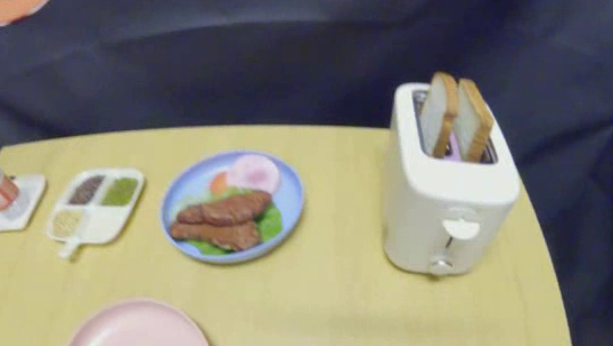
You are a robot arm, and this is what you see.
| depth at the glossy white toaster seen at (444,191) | 33.4 centimetres. |
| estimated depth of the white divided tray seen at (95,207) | 52.2 centimetres. |
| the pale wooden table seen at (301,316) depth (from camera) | 39.8 centimetres. |
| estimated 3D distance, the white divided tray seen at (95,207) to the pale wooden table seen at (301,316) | 38.4 centimetres. |
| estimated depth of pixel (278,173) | 55.5 centimetres. |
